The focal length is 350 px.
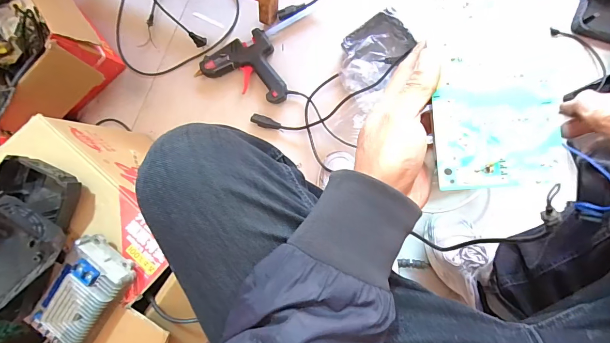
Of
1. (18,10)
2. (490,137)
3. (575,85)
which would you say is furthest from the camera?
(18,10)

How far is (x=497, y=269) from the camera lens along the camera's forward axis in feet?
1.710

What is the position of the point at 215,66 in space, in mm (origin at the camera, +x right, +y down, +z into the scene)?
(-193, -226, 759)

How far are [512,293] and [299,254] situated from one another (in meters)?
0.400

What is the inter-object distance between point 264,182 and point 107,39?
0.745 m

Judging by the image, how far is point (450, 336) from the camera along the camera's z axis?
0.299 metres

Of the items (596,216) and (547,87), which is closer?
(596,216)

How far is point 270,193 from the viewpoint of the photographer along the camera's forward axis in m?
0.304

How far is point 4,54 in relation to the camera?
0.759 metres

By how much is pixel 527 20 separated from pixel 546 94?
15.5 cm

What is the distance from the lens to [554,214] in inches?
12.11

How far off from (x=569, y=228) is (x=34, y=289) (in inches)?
27.92

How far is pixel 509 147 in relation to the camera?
27.9cm

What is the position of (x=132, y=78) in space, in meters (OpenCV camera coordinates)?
(-0.403, -0.218, 0.826)

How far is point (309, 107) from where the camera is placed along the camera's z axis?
0.743m

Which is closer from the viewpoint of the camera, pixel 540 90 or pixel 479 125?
pixel 479 125

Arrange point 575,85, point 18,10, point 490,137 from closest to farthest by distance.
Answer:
point 490,137 < point 575,85 < point 18,10

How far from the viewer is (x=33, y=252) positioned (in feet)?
1.474

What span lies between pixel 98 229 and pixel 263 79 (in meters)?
0.424

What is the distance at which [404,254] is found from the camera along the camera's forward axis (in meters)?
0.735

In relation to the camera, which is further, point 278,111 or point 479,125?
point 278,111

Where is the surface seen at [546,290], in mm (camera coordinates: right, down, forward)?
(322, 159, 472)

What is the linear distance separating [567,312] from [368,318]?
0.206 metres
